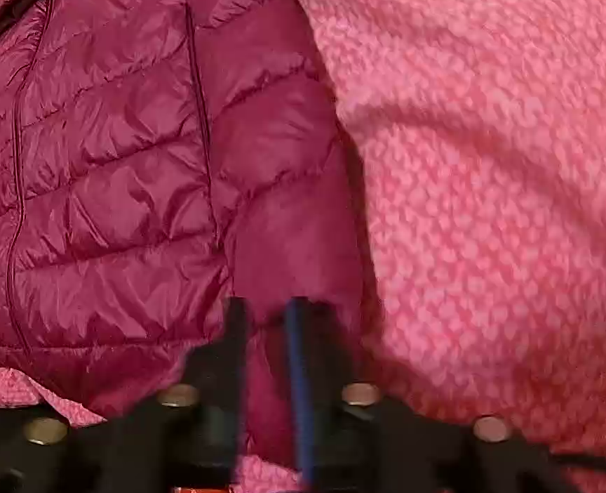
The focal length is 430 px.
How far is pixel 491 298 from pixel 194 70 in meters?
0.164

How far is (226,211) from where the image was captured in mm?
170

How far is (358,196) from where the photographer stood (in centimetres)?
16.6

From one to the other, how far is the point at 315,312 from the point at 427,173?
74 mm

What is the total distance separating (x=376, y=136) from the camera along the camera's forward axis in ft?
0.542

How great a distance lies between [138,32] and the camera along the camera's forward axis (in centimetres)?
21.2

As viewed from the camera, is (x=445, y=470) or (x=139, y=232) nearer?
(x=445, y=470)

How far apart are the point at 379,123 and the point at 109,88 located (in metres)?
0.149

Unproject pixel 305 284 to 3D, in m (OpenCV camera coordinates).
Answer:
(0.001, 0.013, 0.144)

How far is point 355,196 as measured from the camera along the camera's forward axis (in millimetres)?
167

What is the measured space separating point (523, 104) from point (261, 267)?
11.6 centimetres

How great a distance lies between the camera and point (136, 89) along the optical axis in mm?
201

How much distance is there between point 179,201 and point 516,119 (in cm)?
14.2

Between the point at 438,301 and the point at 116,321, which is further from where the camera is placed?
the point at 116,321

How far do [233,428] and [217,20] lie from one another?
7.33 inches

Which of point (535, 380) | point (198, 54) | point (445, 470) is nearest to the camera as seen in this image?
point (445, 470)

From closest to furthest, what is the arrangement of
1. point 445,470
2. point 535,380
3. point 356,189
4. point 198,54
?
point 445,470 → point 535,380 → point 356,189 → point 198,54

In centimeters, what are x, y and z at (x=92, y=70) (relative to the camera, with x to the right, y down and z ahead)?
(-12.4, -10.2, 21.8)

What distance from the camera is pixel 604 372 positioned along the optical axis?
12.1 cm

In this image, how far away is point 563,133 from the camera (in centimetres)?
13.7

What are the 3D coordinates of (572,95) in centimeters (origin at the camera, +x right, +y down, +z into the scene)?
(11.0, -5.6, 14.0)

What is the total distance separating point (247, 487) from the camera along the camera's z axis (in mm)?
166

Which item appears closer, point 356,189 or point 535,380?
point 535,380
